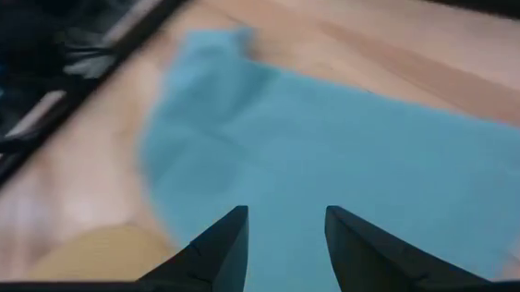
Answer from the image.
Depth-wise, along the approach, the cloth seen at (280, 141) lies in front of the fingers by 16.3 cm.
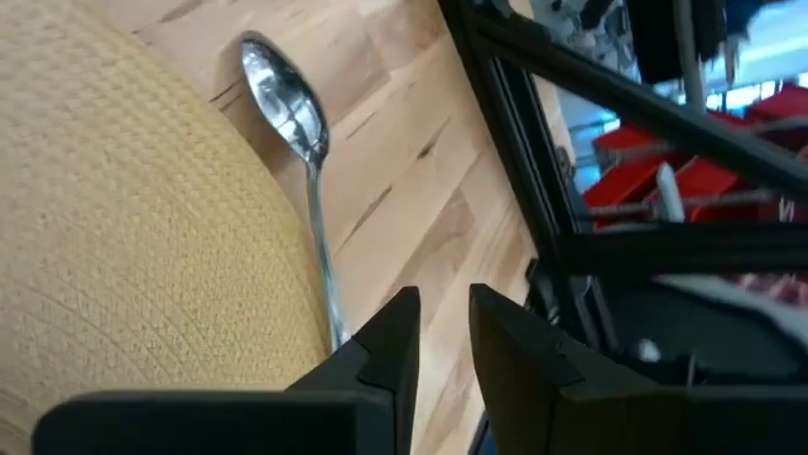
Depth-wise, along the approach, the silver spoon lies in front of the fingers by 9.2 cm.
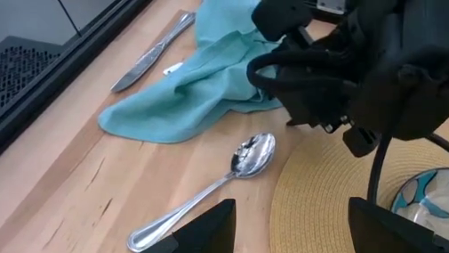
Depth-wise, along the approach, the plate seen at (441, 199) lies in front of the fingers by 19.0 cm.
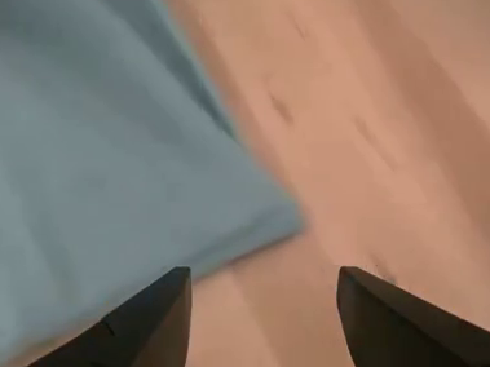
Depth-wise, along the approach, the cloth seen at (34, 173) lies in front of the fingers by 10.9 cm.
